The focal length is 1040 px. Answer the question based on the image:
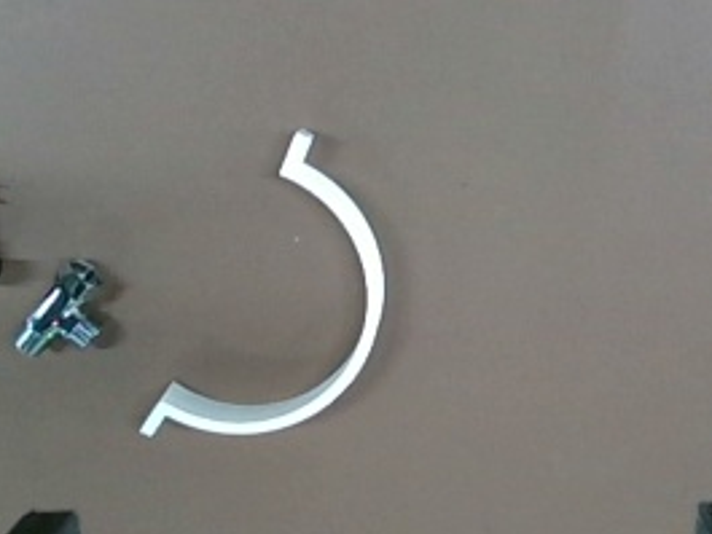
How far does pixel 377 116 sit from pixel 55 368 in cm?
23.7

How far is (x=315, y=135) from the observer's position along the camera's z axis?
0.582 metres

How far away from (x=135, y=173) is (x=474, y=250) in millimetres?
195

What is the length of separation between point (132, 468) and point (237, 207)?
167 mm

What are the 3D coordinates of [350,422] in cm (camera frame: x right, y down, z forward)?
(-0.2, 8.8, 62.0)

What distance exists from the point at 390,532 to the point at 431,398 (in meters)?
0.085

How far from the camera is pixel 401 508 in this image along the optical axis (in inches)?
24.80

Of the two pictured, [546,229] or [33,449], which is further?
[33,449]

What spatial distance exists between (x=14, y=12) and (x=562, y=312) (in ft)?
1.146

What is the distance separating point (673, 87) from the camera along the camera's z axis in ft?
1.824

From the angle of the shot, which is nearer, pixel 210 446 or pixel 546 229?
pixel 546 229

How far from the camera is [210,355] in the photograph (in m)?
0.618

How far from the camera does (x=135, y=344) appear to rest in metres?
0.621

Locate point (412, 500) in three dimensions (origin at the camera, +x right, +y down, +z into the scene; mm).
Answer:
(34, 135, 628)

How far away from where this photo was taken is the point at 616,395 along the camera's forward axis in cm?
60.1

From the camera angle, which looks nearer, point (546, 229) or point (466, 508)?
point (546, 229)

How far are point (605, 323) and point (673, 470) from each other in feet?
0.321

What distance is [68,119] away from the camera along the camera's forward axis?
594 millimetres

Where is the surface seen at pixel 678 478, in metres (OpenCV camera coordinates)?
(0.188, 0.123, 0.610)

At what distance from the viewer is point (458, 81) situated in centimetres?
56.7

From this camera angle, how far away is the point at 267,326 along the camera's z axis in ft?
2.005
